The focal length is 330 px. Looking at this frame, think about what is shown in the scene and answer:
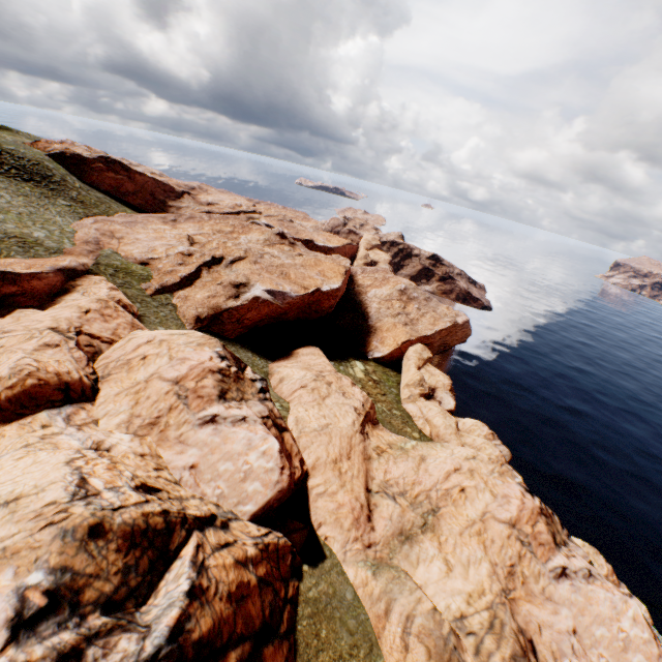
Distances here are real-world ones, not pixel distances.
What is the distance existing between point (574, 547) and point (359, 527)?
635 inches

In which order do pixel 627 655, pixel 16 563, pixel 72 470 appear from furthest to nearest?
pixel 627 655 > pixel 72 470 > pixel 16 563

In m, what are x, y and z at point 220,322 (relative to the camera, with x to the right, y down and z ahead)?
(-12.72, -1.02, 38.22)

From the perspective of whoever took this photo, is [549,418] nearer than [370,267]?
Yes

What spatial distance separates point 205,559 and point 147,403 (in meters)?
11.9

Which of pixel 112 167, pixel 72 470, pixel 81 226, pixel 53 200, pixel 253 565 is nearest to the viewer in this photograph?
pixel 72 470

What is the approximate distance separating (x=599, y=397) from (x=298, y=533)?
2626 inches

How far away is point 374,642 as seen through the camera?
1728 cm

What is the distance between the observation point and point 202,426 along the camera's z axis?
2094 centimetres

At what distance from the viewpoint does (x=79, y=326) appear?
25156mm

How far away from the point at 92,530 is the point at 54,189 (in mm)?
57785

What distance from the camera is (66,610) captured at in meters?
9.41

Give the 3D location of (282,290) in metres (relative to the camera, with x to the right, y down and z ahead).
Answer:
(-6.23, -5.29, 42.88)

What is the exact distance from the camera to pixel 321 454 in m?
25.6

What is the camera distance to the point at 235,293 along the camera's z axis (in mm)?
39594

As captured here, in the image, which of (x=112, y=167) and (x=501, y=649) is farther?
(x=112, y=167)

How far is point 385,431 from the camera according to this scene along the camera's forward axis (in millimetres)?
32094

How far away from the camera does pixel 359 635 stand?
17.2 metres

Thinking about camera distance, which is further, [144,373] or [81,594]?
[144,373]

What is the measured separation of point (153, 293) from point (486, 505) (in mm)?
38731

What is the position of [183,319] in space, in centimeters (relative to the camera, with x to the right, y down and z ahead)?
(-1652, -133, 3709)

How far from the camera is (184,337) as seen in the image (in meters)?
25.9

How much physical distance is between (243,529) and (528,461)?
130 ft
